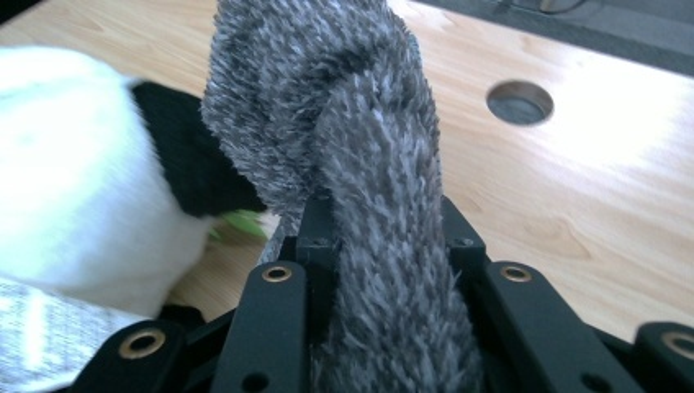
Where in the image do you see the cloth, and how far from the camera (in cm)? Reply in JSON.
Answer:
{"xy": [328, 107], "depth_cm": 9.3}

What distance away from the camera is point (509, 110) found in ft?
0.921

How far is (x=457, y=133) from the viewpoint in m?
0.269

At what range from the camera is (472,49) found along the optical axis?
12.38 inches

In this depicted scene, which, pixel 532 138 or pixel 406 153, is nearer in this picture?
pixel 406 153

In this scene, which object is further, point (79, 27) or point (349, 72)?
point (79, 27)

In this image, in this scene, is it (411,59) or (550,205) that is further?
(550,205)

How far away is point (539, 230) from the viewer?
223mm

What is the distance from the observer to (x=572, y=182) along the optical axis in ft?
0.778

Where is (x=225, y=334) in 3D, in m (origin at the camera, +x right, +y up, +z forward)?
(-0.023, -0.027, 0.068)

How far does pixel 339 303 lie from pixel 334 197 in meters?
0.025

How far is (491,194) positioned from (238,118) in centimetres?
18.2

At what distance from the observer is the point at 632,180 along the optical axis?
234 mm

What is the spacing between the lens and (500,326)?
0.062m

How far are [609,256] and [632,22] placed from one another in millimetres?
1478

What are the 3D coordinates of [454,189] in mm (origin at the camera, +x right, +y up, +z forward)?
(74, 5, 244)

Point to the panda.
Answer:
(72,187)

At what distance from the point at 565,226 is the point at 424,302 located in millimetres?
197

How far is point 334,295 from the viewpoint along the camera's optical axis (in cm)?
7.8
